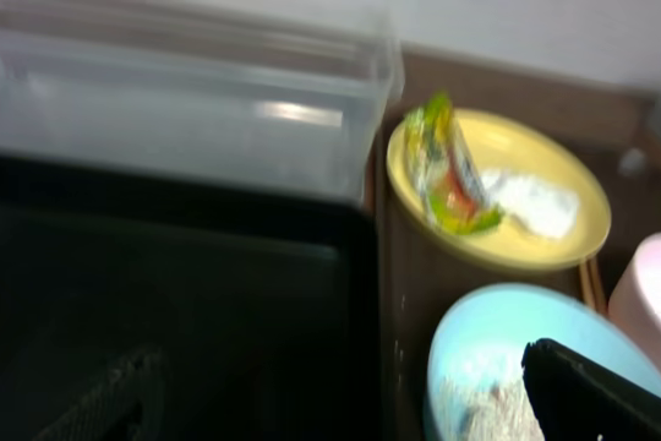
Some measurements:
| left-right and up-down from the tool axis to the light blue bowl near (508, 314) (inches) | 3.7 right, then 2.9 down |
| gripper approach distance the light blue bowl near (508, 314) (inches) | 4.2 |
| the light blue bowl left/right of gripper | right |
